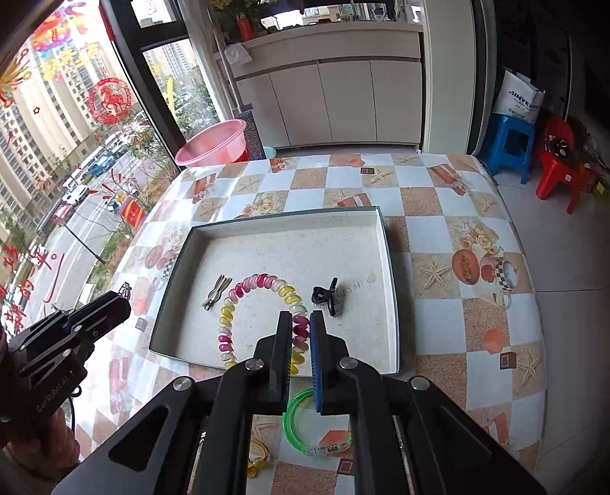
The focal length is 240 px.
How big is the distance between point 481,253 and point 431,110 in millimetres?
1126

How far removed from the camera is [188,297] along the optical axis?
1.033 ft

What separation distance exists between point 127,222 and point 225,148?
0.565 meters

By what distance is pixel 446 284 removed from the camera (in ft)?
0.794

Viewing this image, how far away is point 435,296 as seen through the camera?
0.239m

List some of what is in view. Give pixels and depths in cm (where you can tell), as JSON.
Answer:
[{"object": "beige clip", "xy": [216, 292], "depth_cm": 30.4}, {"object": "tray", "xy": [382, 244], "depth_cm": 27.5}, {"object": "green bangle", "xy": [305, 419]}, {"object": "pink-and-yellow beaded bracelet", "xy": [263, 282]}]

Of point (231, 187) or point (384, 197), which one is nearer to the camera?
point (384, 197)

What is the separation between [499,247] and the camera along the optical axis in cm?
23.9

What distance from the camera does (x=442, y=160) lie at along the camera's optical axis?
14.68 inches

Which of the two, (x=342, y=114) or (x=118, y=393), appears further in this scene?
(x=342, y=114)

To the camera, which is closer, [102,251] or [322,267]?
[322,267]

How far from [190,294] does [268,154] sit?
1335mm

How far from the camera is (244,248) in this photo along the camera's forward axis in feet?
1.126

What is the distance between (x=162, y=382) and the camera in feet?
0.804

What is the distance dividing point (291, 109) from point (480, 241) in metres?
1.356

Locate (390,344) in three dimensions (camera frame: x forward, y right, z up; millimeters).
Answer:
(220, 96, -88)

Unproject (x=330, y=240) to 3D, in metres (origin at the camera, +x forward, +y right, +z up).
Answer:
(0.316, 0.043, 0.027)

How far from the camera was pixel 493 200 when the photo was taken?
28.8cm
